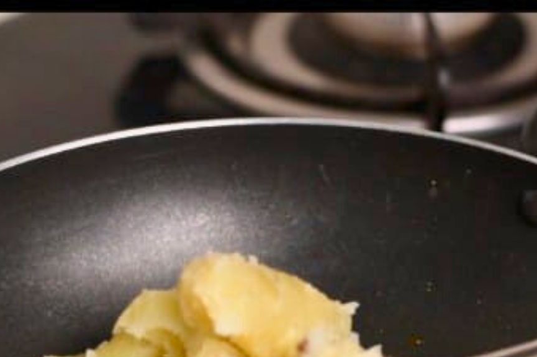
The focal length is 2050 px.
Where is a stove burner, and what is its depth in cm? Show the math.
Pixel: (406, 30)
Endpoints: (326, 22), (487, 25)
Apparent size = sqrt((487 - 326)**2 + (25 - 22)**2) = 161 px
True size ~ 7.3 cm
Depth = focal length * true size / apparent size = 2050 * 7.3 / 161 = 93.0 cm
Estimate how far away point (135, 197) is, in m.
0.78
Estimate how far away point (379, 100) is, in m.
0.90
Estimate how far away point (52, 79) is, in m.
0.94
